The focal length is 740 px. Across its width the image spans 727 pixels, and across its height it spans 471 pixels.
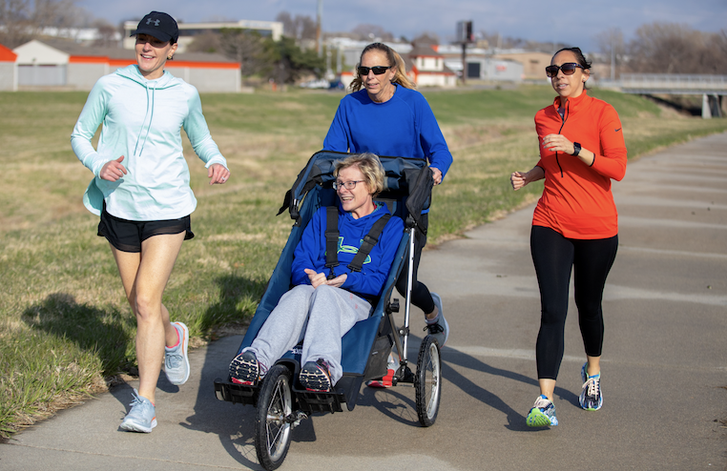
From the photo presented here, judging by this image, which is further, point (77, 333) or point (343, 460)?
point (77, 333)

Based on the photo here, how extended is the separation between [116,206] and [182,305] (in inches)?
85.7

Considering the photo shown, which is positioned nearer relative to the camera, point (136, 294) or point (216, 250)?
point (136, 294)

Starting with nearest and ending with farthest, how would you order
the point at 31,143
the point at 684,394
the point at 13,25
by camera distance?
the point at 684,394
the point at 31,143
the point at 13,25

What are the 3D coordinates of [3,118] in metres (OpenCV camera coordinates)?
(-17.77, -5.77, 36.31)

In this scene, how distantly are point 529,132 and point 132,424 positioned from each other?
1611 inches

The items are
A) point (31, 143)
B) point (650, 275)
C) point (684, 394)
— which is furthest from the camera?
point (31, 143)

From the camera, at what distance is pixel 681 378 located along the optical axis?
505 centimetres

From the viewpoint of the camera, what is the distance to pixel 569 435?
414cm

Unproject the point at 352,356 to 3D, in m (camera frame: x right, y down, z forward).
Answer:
(-0.06, 0.64, 3.91)

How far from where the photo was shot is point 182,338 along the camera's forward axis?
4.61 meters

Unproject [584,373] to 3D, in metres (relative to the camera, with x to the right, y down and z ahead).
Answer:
(1.39, 0.87, 4.64)

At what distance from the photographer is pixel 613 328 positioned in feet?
20.7

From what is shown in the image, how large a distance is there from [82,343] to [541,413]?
3096 mm

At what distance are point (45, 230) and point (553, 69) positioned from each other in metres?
9.67

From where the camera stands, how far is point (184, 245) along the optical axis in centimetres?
901

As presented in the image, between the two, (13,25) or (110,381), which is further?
(13,25)

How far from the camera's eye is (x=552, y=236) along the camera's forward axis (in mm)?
4402

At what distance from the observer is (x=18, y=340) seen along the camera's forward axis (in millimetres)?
5012

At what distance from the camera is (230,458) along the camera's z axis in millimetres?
3764

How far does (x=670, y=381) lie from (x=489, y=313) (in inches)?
78.2

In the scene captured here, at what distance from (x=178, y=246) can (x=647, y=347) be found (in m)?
3.71

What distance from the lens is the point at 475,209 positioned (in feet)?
39.7
